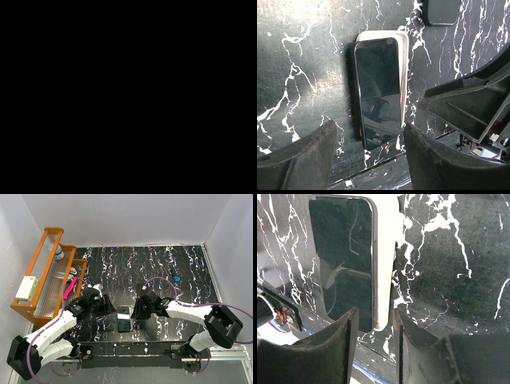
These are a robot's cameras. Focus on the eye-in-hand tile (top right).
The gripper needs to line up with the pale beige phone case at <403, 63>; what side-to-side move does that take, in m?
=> From here, 0.050 meters to the right.
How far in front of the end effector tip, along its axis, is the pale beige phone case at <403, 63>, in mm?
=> Something like 135 millimeters.
